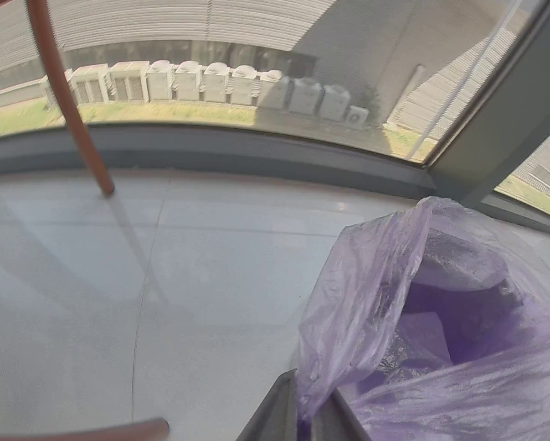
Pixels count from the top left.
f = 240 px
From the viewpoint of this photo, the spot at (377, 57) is 39.0 cm away.
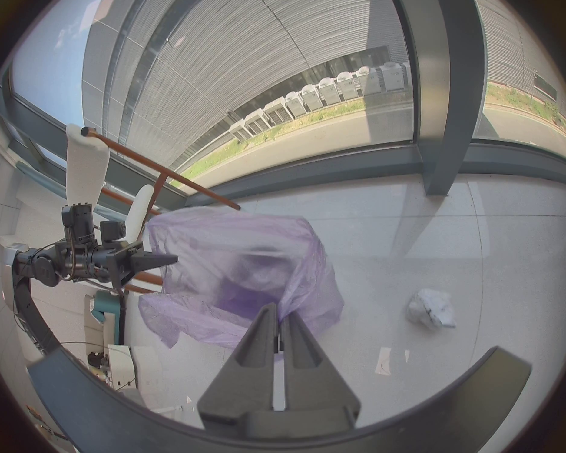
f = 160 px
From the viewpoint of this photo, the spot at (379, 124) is 34.9 cm away.
